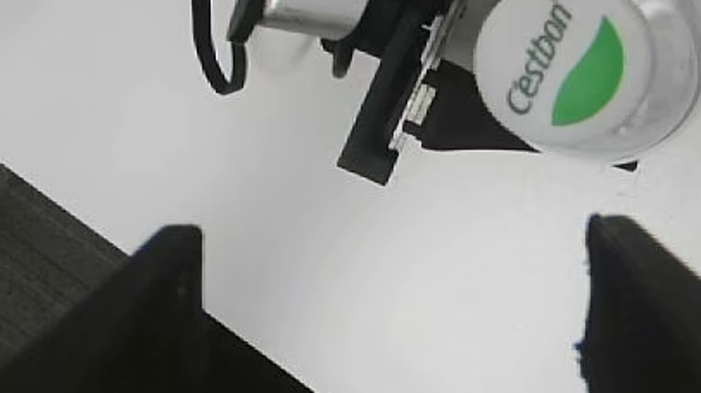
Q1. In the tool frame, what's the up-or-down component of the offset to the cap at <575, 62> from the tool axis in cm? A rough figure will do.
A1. Up: 2 cm.

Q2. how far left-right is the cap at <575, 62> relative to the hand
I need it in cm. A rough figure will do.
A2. Right: 3 cm.

